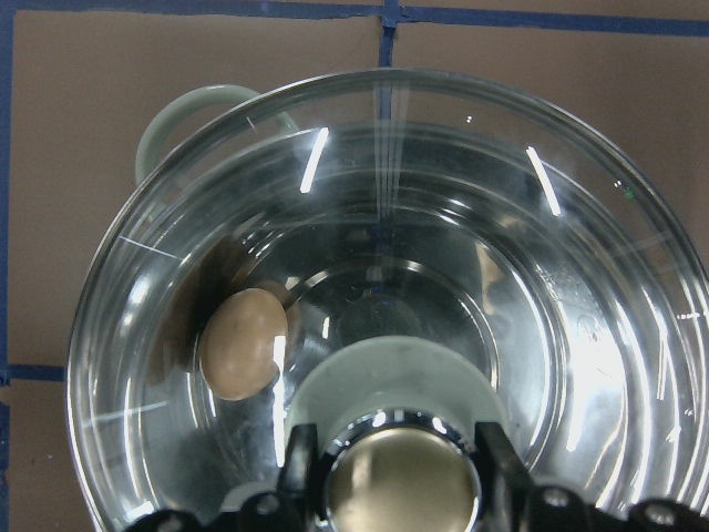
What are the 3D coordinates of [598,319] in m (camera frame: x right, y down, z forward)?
(0.100, 0.024, 0.216)

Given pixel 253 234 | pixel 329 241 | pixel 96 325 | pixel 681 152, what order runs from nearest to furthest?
pixel 96 325
pixel 253 234
pixel 329 241
pixel 681 152

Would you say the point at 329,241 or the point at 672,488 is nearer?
the point at 672,488

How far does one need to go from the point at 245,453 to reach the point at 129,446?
0.075m

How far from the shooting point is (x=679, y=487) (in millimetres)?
190

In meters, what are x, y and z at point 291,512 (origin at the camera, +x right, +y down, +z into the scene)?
(-0.014, 0.052, 0.107)

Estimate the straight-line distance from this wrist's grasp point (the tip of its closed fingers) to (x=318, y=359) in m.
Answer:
0.123

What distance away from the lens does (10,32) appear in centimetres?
32.3

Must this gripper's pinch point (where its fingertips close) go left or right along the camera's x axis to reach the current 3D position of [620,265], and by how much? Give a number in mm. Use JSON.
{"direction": "right", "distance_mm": 88}

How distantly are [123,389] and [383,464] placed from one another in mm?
121

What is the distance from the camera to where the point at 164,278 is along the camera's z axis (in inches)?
7.88

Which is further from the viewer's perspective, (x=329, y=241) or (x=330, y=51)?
(x=330, y=51)

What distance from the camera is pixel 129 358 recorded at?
0.654ft

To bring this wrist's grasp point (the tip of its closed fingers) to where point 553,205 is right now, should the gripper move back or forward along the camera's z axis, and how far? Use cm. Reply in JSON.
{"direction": "forward", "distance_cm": 3.8}

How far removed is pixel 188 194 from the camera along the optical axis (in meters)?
0.190

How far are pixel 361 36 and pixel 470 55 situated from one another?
69mm

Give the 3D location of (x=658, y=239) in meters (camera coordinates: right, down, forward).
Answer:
(0.107, -0.008, 0.183)

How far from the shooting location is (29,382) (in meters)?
0.334

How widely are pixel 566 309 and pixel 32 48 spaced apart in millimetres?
354

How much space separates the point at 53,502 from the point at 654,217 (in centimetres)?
38.8

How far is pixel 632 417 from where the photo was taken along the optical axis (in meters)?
0.209

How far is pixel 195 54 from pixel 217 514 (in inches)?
11.54

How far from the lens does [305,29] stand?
0.320 meters

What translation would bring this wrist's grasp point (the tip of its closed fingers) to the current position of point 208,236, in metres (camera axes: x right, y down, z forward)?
(-0.071, -0.070, 0.044)

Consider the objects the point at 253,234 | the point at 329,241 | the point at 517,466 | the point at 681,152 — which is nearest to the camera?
the point at 517,466

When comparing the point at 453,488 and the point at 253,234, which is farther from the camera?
the point at 253,234

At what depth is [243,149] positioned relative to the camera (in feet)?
0.626
